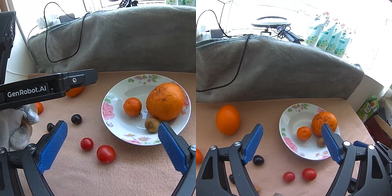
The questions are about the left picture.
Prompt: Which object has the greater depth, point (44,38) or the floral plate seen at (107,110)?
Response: point (44,38)

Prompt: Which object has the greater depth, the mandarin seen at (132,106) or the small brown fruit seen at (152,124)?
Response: the mandarin

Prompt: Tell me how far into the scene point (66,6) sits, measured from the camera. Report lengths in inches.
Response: roughly 26.8 in

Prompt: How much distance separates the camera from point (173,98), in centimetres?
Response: roughly 16.1 cm

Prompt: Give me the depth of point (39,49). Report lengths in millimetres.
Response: roughly 430 mm

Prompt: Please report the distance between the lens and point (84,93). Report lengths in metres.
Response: roughly 0.345 m

